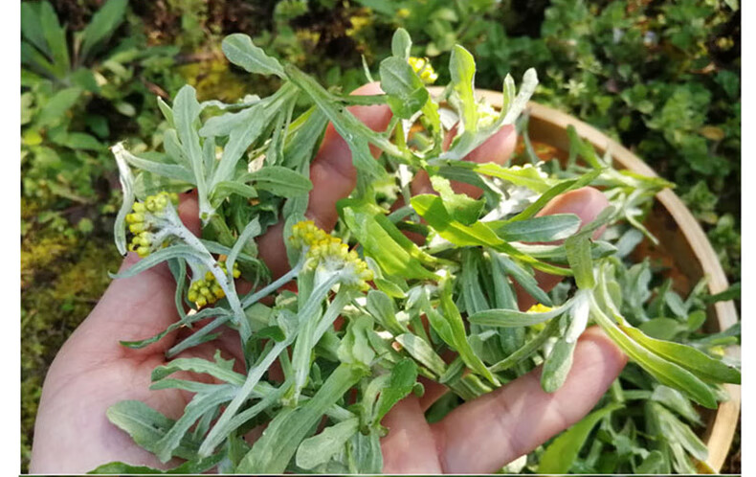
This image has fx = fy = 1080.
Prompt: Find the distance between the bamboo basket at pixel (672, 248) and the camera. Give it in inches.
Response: 14.9

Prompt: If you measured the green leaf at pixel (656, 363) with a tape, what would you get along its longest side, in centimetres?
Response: 4.2

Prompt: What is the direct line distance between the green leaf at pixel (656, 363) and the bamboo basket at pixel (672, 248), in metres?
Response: 0.104

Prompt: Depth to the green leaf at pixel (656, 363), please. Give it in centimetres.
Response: 28.3

